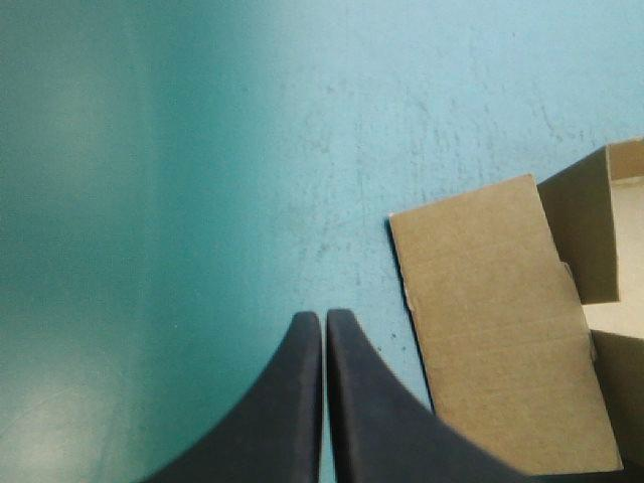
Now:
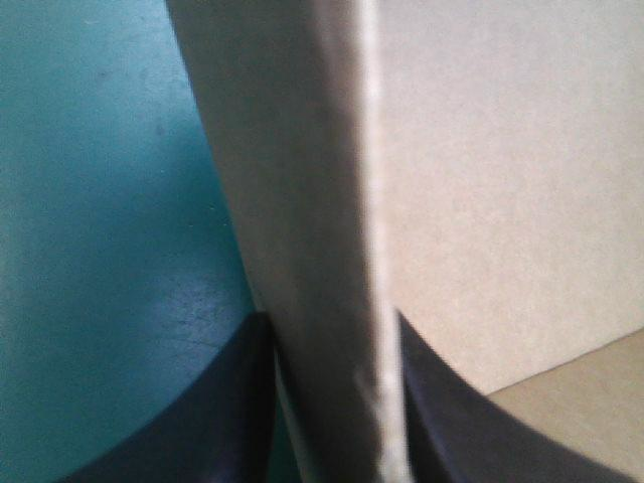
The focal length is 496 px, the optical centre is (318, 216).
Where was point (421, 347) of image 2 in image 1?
on the gripper
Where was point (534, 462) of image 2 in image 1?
on the gripper
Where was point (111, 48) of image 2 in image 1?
[331, 226]
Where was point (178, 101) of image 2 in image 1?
[372, 257]
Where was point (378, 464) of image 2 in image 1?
moved
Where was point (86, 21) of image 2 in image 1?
[317, 211]
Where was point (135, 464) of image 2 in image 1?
on the gripper
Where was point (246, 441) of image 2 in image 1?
on the gripper
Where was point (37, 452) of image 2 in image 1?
out of view
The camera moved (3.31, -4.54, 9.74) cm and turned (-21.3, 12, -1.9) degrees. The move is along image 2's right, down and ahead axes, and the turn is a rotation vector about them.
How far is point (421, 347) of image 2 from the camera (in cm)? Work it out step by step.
Match in image 1: it moves with the camera, so can't triangulate
Estimated depth ≈ 9.6 cm
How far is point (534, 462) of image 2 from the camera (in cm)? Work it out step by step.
Match in image 1: it moves with the camera, so can't triangulate
Estimated depth ≈ 6.0 cm
